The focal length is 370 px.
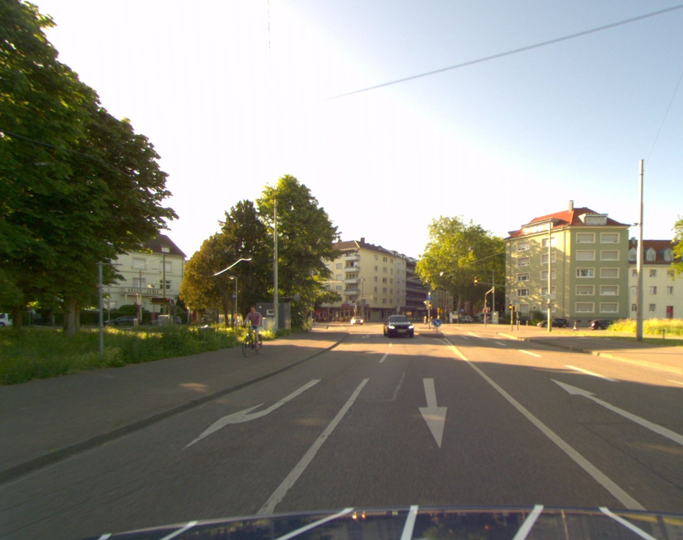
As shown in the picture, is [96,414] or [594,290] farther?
[594,290]

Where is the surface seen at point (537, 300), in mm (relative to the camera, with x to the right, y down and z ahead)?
(35382, 5145, 60897)

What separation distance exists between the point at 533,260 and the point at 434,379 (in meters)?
62.2

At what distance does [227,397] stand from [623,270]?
66674 millimetres

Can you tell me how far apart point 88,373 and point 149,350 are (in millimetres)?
2472

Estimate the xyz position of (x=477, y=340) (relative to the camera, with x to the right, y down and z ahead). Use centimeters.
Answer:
(1068, 540, 2695)

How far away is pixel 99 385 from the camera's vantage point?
31.0 feet

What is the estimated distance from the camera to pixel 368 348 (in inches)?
738

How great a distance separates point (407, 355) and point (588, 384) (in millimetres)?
7476

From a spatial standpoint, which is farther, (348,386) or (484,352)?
(484,352)

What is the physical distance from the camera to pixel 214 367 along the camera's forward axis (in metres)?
12.2

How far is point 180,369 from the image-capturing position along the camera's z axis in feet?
39.0

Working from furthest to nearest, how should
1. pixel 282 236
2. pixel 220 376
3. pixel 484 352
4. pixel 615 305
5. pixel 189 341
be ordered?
1. pixel 615 305
2. pixel 282 236
3. pixel 484 352
4. pixel 189 341
5. pixel 220 376

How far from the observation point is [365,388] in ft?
28.4

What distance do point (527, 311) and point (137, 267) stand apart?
70950mm

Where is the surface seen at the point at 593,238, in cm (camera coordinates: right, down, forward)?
(4191, -555, 5561)

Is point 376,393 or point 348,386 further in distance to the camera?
point 348,386

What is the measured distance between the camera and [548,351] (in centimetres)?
1810

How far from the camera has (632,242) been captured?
58073 mm

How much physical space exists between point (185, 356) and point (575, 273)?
198 feet

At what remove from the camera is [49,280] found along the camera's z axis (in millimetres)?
19709

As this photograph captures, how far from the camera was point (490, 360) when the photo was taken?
1400 cm

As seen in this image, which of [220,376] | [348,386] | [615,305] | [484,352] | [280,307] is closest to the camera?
[348,386]
